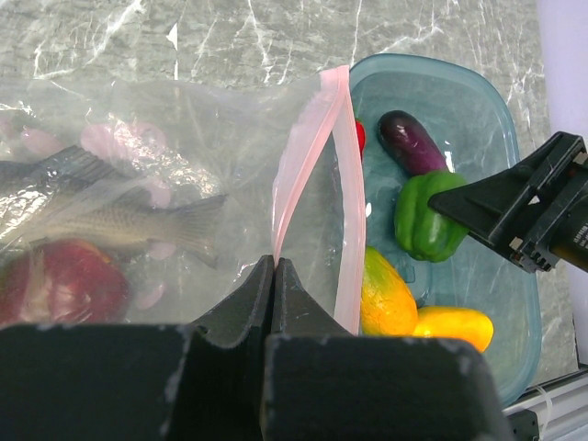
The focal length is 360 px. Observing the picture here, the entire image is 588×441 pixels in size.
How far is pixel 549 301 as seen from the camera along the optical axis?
54.9 cm

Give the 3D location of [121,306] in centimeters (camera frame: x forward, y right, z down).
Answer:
(29.3, -14.0, 6.9)

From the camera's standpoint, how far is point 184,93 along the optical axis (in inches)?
13.34

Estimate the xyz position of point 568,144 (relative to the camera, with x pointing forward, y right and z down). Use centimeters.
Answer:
(27.3, 21.2, -6.0)

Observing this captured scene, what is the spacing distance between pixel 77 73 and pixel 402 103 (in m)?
0.36

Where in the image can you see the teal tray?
[489, 124]

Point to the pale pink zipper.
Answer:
[312, 147]

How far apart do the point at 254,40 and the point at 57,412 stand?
0.40 metres

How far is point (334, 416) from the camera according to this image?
0.095 feet

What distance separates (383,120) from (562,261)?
16.14 inches

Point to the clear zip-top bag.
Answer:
(184, 165)

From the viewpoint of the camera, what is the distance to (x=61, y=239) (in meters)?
0.27

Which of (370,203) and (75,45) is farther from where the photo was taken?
(370,203)

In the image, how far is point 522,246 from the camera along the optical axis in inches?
11.12

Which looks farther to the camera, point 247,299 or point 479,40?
point 479,40

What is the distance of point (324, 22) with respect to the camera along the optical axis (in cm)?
41.7

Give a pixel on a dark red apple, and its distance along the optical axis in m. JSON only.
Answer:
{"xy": [60, 285], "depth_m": 0.263}

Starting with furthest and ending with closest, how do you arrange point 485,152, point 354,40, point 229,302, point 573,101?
1. point 573,101
2. point 485,152
3. point 354,40
4. point 229,302

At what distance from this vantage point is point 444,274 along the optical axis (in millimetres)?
457

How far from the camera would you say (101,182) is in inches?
11.64

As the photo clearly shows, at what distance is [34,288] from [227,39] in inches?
11.16
